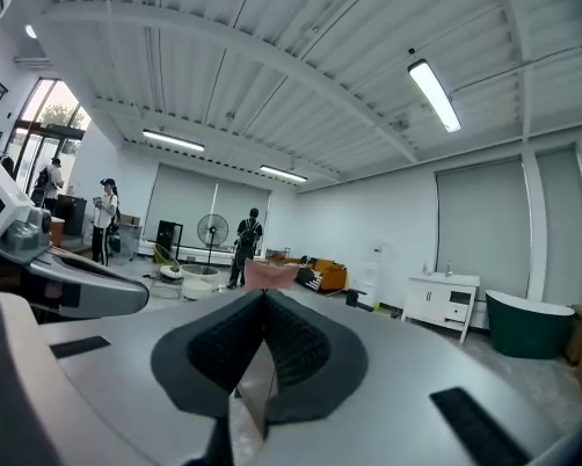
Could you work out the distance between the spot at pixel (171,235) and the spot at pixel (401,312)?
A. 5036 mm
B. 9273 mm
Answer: A. 5036 mm
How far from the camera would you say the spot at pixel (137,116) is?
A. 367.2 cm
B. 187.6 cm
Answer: B. 187.6 cm
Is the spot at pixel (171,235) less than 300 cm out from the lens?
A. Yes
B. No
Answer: B. No
